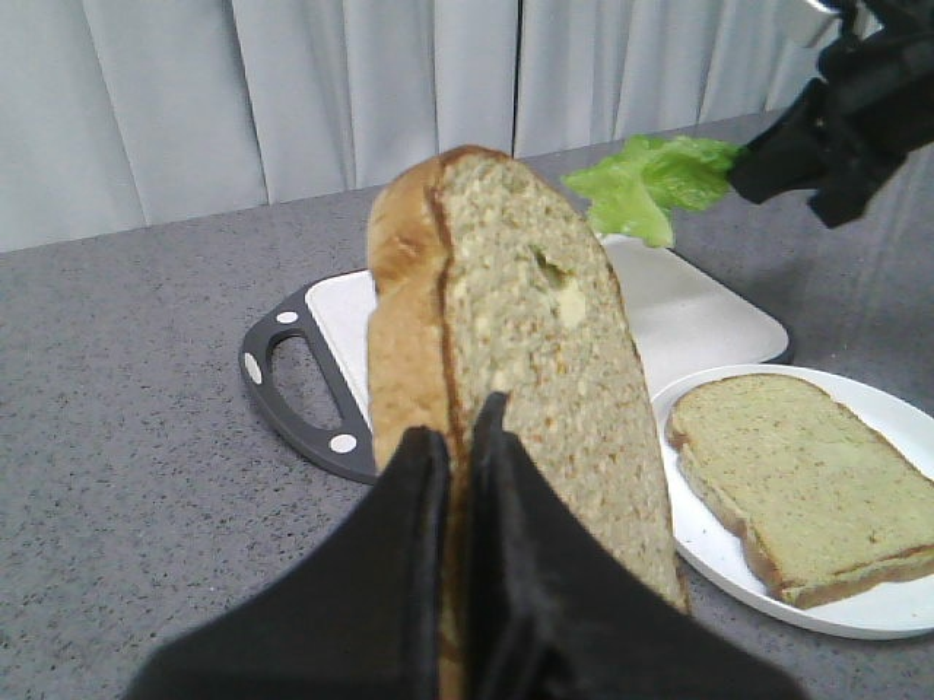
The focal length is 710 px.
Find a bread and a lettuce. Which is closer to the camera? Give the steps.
Bread: pixel (828, 509), depth ≈ 34.7 cm
Lettuce: pixel (634, 188), depth ≈ 45.1 cm
Comparison: 34.7 < 45.1
Closer to the camera: bread
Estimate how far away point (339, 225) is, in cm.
68.0
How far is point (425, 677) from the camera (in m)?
0.06
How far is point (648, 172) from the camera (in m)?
0.46
